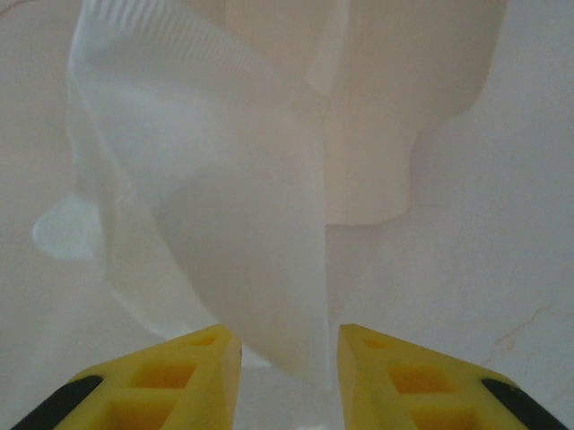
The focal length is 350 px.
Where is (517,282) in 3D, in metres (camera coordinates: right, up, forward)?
(0.121, -0.035, 0.182)

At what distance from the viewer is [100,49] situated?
0.141m

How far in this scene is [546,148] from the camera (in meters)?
0.186

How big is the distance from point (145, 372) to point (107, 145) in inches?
4.28

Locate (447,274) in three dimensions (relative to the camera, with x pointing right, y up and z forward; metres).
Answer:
(0.080, -0.029, 0.173)

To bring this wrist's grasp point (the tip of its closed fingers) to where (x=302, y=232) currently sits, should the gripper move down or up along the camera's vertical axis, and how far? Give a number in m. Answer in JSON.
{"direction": "up", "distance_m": 0.026}

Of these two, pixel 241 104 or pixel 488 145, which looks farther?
pixel 488 145

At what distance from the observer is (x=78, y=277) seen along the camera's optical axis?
14.0 centimetres

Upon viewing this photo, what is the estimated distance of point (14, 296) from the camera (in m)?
0.135

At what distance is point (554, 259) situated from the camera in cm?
18.7

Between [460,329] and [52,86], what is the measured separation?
0.700 ft

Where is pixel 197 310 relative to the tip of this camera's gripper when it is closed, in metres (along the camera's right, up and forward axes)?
(-0.039, -0.007, 0.057)

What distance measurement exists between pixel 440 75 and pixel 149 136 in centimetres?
14.2

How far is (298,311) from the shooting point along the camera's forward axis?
0.158 meters

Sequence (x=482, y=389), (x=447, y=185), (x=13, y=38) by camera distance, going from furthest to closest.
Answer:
(x=447, y=185) > (x=13, y=38) > (x=482, y=389)

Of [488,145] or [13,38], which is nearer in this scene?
[13,38]

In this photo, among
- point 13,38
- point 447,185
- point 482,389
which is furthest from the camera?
point 447,185

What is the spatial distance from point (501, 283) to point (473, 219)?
37 mm

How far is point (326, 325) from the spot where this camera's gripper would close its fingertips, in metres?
0.071

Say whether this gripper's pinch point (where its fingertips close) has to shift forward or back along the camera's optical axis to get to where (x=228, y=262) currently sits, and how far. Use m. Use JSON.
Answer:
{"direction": "forward", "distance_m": 0.059}

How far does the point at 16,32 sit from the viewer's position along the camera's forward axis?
0.137m

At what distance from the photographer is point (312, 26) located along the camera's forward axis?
0.159 meters

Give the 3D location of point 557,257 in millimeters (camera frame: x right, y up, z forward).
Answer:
(146, -23, 187)

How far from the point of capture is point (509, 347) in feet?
0.592

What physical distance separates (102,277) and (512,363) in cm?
20.2

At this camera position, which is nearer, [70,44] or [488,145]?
[70,44]

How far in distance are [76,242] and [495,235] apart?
19.6 cm
